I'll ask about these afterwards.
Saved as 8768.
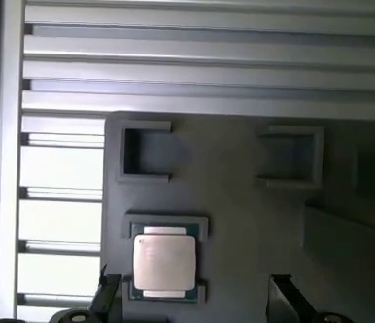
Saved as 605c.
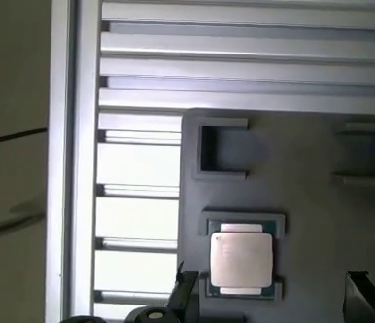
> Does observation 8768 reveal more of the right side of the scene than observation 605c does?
Yes
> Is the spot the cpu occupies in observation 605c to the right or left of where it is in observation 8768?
Right
